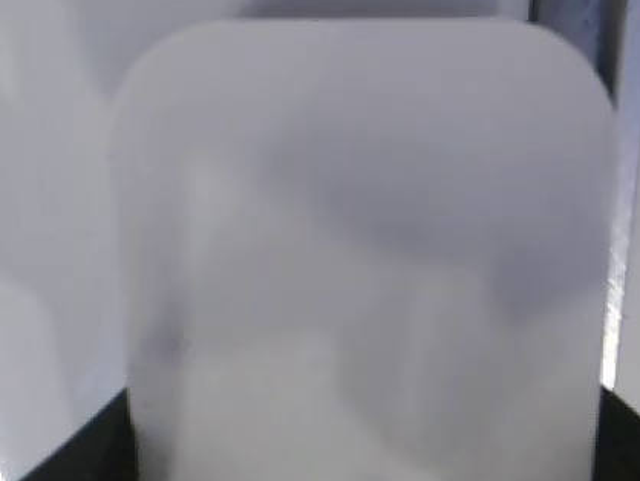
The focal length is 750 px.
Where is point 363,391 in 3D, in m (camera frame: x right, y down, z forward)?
(0.006, 0.020, 0.099)

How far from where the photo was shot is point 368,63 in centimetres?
9.0

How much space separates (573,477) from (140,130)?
0.07 meters

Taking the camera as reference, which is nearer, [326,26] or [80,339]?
[326,26]

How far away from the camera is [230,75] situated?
0.09m

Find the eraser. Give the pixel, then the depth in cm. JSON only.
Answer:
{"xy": [369, 322], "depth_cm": 9.7}

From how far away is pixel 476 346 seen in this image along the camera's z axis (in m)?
0.10

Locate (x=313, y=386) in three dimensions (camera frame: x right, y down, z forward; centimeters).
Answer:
(-0.1, 1.9, 9.9)

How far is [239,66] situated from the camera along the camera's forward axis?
0.09m

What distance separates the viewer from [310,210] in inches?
3.73

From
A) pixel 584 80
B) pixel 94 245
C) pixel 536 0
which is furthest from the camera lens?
pixel 94 245

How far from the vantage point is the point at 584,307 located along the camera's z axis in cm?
9.5

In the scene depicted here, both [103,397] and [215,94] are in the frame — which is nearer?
[215,94]

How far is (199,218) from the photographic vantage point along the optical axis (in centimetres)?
9.6

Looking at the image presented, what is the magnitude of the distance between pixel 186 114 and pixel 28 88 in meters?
0.05

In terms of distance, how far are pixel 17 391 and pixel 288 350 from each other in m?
0.08

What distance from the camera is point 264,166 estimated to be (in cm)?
9.4

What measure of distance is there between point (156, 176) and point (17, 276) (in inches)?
2.40
